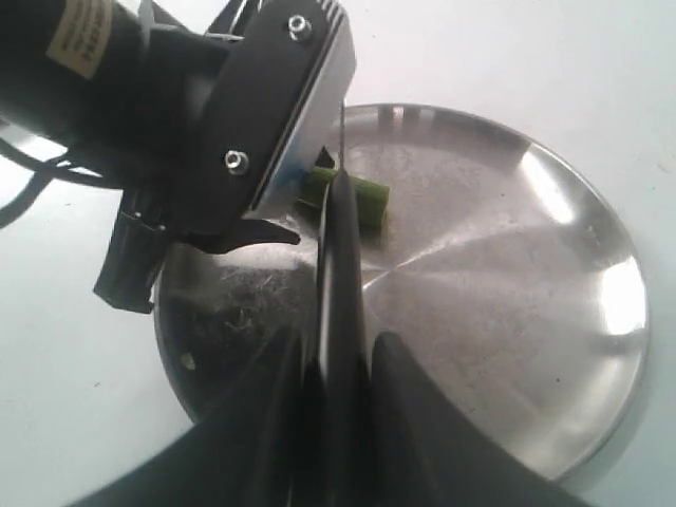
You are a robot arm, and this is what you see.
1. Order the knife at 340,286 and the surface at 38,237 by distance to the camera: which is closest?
the knife at 340,286
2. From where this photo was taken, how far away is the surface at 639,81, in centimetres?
38 cm
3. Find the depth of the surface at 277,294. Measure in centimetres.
30 cm
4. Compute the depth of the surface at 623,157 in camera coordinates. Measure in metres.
0.34 m
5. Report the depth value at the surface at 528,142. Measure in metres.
0.34 m
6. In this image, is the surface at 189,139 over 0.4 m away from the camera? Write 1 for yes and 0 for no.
0
